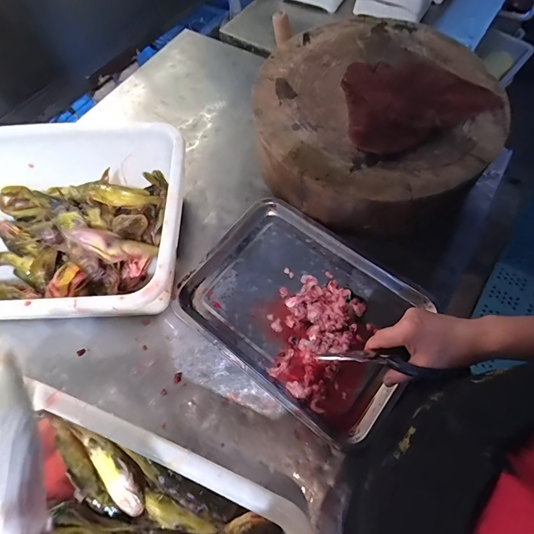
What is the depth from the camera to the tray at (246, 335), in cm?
52.3
